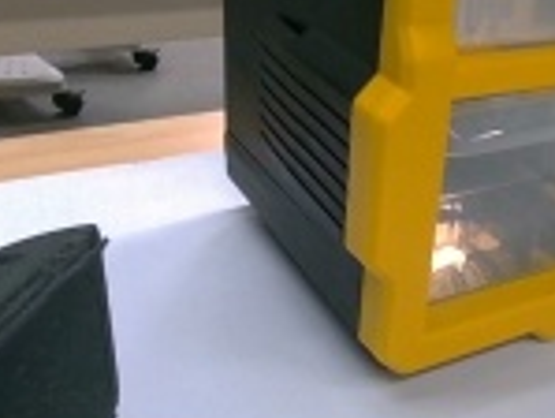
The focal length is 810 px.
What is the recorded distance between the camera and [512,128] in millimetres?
252

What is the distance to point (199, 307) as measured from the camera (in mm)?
332

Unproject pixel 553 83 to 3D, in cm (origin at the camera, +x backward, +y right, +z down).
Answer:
(-25.5, 9.1, -4.1)

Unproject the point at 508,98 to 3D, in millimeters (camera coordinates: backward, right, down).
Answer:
(-251, 74, -35)

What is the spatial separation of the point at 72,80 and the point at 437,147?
2.094 meters

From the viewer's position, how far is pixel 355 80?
0.833 ft

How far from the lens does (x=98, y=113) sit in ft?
6.711

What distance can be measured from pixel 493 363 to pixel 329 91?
120 mm

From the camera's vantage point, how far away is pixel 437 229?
278 millimetres

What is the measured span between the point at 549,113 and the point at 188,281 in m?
0.166

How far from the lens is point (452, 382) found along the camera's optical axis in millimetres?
289

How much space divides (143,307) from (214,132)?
203 millimetres

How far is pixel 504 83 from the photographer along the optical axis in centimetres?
24.7

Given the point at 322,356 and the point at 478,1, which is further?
the point at 322,356

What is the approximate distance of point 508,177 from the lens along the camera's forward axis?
281mm

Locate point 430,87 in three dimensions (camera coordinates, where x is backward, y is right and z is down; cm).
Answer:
(-22.8, 4.4, -3.5)

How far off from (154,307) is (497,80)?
0.542 feet

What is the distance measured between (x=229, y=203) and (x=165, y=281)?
0.231ft

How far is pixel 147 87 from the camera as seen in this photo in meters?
2.190
